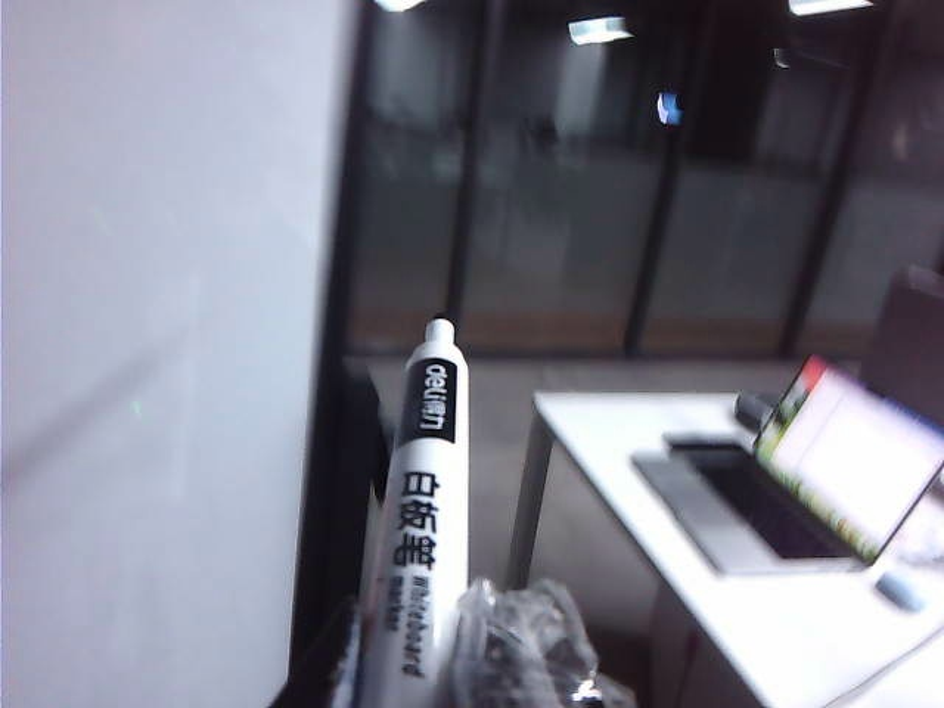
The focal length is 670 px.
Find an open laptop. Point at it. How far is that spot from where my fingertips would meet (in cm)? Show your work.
Where the fingertips would meet: pixel (417, 613), depth ≈ 9.6 cm
Open laptop: pixel (797, 472), depth ≈ 114.6 cm
Forward = object depth − fingertip depth = 114.6 − 9.6 = 105.0 cm
Right of the fingertips ≈ 54.7 cm
Down from the fingertips ≈ 16.8 cm
Total distance = √(forward² + right² + down²) = √(105.0² + 54.7² + 16.8²) = 119.6 cm
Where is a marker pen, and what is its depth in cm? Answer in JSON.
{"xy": [421, 516], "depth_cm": 10.3}
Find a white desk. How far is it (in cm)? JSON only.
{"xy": [634, 472], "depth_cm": 115.4}
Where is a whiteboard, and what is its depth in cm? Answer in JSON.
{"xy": [164, 339], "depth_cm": 32.9}
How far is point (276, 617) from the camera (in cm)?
41.0
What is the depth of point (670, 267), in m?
3.31
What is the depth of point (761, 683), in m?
0.75
